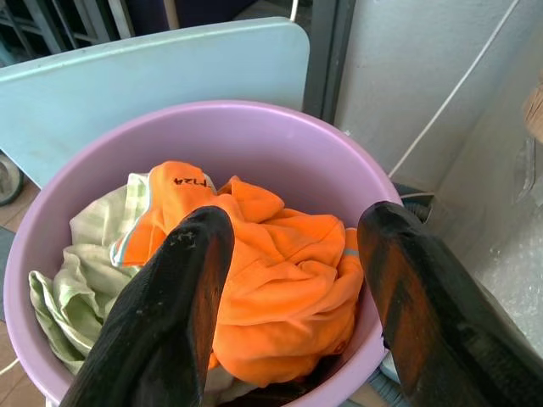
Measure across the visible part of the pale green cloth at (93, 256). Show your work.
Real size ≈ 15.8 cm
Endpoints: (46, 335), (142, 175)
Size in the image = √((142 - 46)² + (335 - 175)²) = 187 px
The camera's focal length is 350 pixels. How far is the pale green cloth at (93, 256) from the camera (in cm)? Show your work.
Depth = focal length × real size / size in the image = 350 × 15.8 / 187 = 29.6 cm
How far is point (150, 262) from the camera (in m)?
0.070
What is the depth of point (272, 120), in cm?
38.6
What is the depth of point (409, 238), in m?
0.077
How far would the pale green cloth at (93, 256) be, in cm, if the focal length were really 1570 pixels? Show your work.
Depth = focal length × real size / size in the image = 1570 × 15.8 / 187 = 132.7 cm
